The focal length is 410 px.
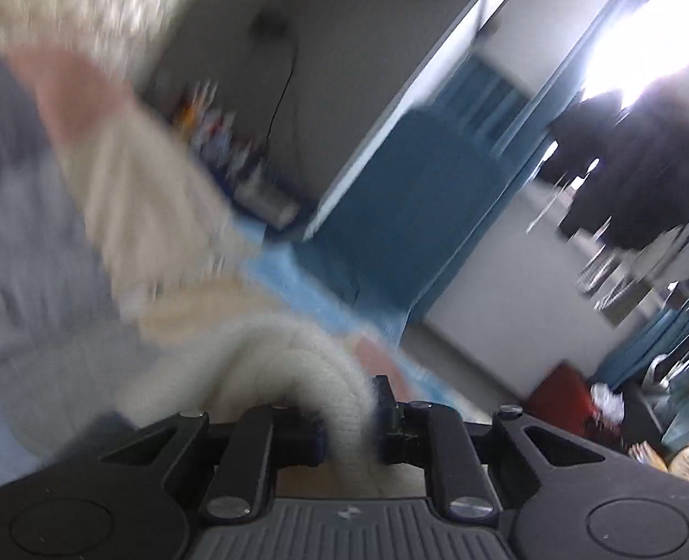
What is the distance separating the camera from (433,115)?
1.018 metres

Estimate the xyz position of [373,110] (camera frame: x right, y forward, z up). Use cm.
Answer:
(7.4, 101.4, 44.3)

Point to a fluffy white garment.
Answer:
(292, 368)

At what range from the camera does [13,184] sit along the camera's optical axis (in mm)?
246

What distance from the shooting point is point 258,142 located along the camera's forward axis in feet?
3.350

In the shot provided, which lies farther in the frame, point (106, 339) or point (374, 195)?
point (374, 195)

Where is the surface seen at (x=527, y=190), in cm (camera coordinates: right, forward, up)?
(85.0, 175.6, 42.1)

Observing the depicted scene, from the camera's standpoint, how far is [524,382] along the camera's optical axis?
81.17 inches

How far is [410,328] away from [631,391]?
3.998 feet

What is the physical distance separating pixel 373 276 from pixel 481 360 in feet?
4.035

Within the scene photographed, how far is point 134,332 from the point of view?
0.309 metres

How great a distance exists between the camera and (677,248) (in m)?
1.120

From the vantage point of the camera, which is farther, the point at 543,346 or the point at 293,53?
the point at 543,346

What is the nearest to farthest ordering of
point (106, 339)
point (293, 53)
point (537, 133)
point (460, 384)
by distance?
point (106, 339) < point (293, 53) < point (537, 133) < point (460, 384)

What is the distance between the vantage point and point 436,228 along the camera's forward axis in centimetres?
107.9

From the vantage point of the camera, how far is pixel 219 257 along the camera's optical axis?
43.7 cm

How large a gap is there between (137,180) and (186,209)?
0.212ft

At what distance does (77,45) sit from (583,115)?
148.4 cm
